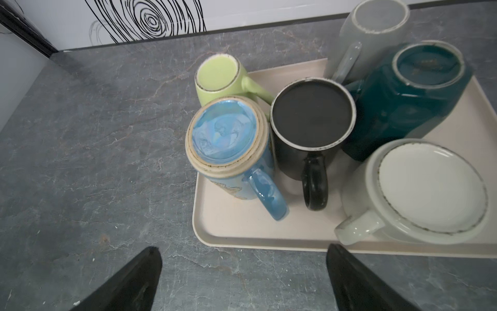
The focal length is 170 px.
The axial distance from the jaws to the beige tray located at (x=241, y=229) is 108 mm.
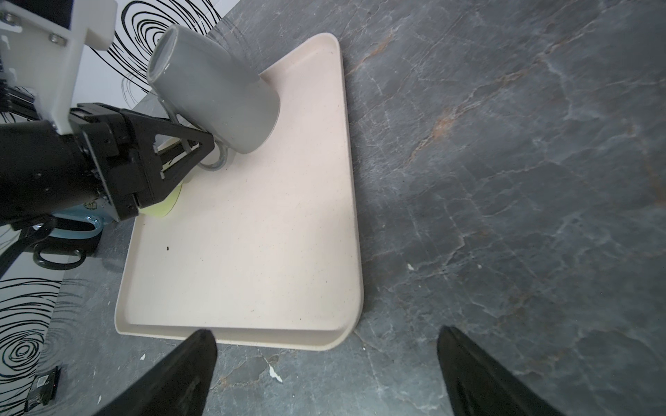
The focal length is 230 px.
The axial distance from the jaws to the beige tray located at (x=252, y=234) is 135 mm.
